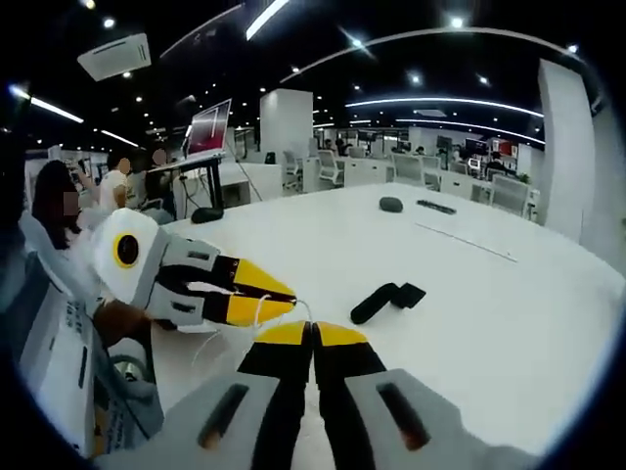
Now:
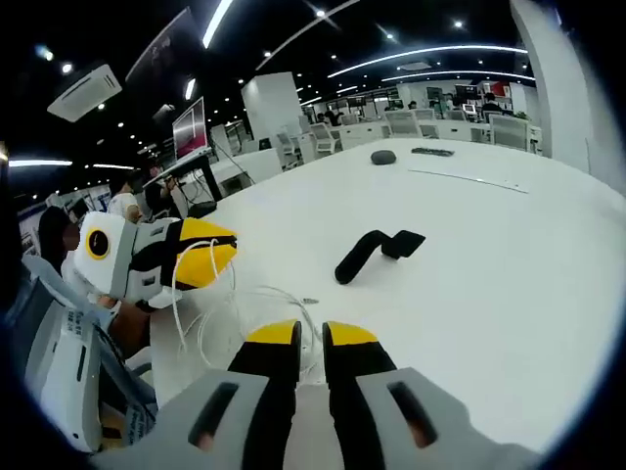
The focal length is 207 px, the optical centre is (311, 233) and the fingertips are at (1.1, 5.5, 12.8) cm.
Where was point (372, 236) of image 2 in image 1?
[387, 288]
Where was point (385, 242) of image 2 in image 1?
[396, 294]
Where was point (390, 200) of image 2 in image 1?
[397, 251]
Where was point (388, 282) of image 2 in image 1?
[395, 328]
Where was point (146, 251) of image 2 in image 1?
[179, 269]
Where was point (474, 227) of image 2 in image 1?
[468, 290]
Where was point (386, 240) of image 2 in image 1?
[397, 292]
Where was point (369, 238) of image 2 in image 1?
[384, 290]
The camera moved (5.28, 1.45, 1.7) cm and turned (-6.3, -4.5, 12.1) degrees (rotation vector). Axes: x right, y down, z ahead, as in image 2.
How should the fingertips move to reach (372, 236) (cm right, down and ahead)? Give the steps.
Same point in image 1: (387, 288)
Lens distortion: too large to triangulate
Depth ≈ 19.1 cm
Right of the camera ≈ 5.8 cm
Down from the camera ≈ 0.3 cm
Offset = (right, down, depth) − fingertips = (5.8, 0.3, 19.1) − (1.1, 5.5, 12.8) = (4.7, -5.2, 6.3) cm
If I closed now, would that point be between the fingertips? no
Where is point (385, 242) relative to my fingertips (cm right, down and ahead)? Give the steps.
Same point in image 1: (396, 294)
Lens distortion: too large to triangulate
Depth ≈ 21.1 cm
Right of the camera ≈ 7.9 cm
Down from the camera ≈ 1.0 cm
Offset = (right, down, depth) − fingertips = (7.9, 1.0, 21.1) − (1.1, 5.5, 12.8) = (6.8, -4.5, 8.3) cm
If I closed now, would that point be between the fingertips? no
